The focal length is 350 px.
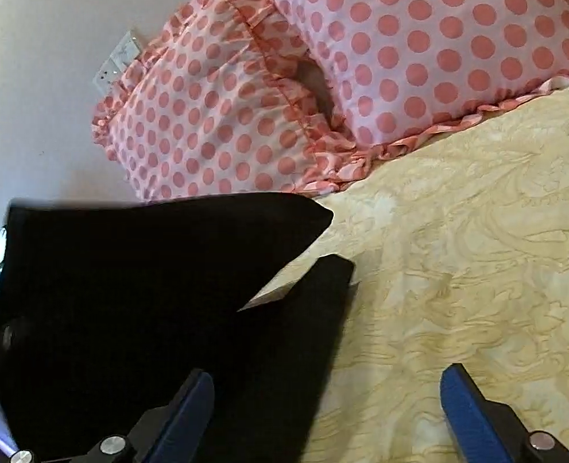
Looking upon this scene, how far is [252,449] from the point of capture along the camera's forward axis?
0.456 feet

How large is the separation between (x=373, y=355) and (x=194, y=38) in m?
0.591

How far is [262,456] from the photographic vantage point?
0.447ft

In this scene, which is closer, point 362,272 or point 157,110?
point 362,272

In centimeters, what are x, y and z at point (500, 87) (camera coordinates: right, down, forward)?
(24.4, -17.9, 33.5)

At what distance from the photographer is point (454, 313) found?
0.503 feet

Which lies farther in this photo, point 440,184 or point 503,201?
point 440,184

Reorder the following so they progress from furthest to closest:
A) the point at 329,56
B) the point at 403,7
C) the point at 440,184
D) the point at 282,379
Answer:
1. the point at 329,56
2. the point at 403,7
3. the point at 440,184
4. the point at 282,379

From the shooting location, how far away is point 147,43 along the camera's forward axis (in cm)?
64.2

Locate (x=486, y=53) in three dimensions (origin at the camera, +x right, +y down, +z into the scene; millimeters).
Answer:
(221, -215, 321)

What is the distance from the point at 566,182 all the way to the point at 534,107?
0.591 ft

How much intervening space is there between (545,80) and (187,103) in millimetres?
544

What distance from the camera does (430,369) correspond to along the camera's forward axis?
0.127 metres

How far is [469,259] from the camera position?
180 millimetres

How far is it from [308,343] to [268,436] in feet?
0.204

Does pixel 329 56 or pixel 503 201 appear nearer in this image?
pixel 503 201

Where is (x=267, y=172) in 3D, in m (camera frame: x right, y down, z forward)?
(-0.028, -0.092, 0.544)

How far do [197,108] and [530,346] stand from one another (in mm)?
588

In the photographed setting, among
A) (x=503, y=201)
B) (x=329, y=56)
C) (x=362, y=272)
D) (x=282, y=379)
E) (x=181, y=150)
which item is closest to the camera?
(x=282, y=379)

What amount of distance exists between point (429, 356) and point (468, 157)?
227mm

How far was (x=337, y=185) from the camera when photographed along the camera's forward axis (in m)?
0.465

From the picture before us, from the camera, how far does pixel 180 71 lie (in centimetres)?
56.9

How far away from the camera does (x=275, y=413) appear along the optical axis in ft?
0.514
